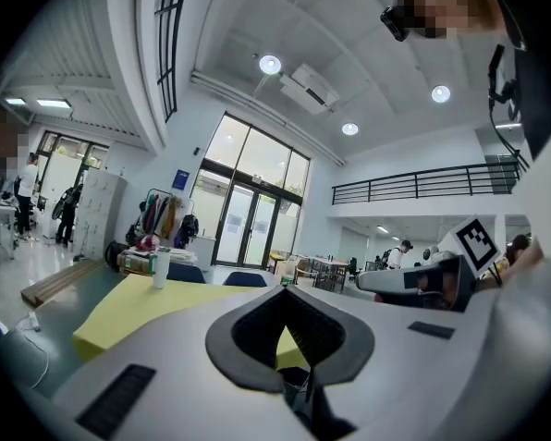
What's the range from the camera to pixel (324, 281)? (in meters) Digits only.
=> 3.72
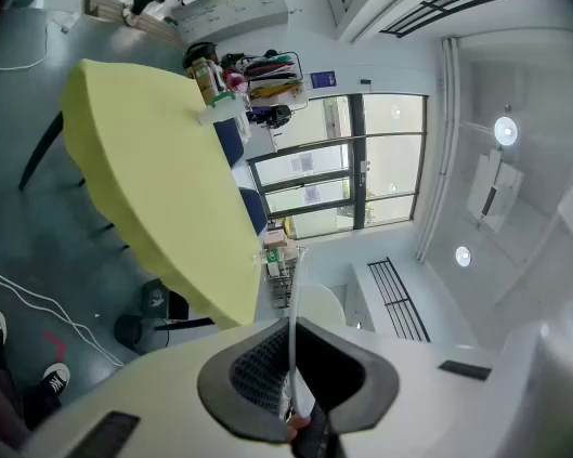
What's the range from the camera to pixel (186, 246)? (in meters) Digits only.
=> 0.48
